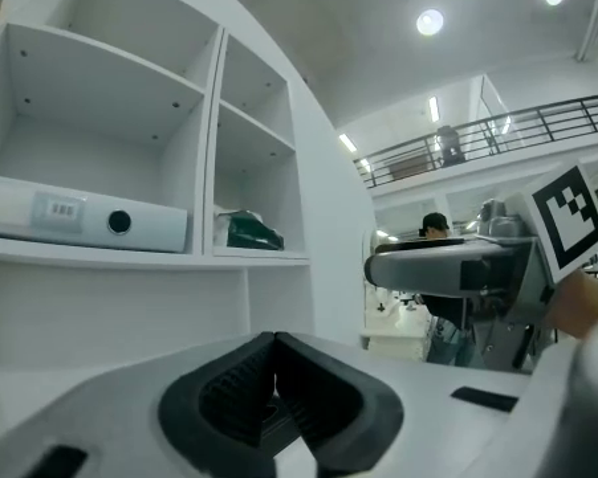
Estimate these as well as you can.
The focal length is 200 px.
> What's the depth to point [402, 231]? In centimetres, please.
I'd say 407.5 cm.
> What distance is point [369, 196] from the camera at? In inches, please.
The depth is 98.0 in.
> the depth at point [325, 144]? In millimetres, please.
Looks like 1420 mm.
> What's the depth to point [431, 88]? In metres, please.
It's roughly 2.969 m from the lens.
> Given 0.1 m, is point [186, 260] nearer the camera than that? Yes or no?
No.
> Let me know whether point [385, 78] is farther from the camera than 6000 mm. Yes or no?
No.
